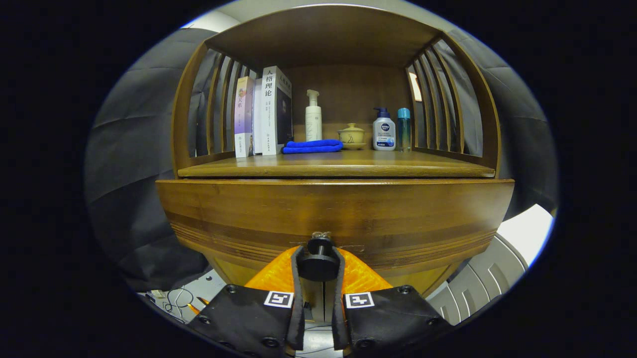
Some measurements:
Work out how far the book at pixel (275, 110) is from the camera's viewpoint. Answer in centimeters.
33.4
Give me the direct distance from the pump bottle at pixel (383, 130) to the book at pixel (275, 110). Answer in centimeters.
27.9
depth of pixel (219, 143) relative to pixel (285, 202), how much more
Answer in centimeters.
18.1
How far off is the pump bottle at pixel (383, 130) from whoever took this picture in centimeters?
38.7
Figure out the depth difference between pixel (431, 105) and the closer pixel (419, 247)
Answer in centimeters.
15.5
Say the depth of pixel (281, 273). Answer in centimeters.
9.4
quick q: pixel (424, 174) farther from cam than pixel (391, 142)? True or false?
False
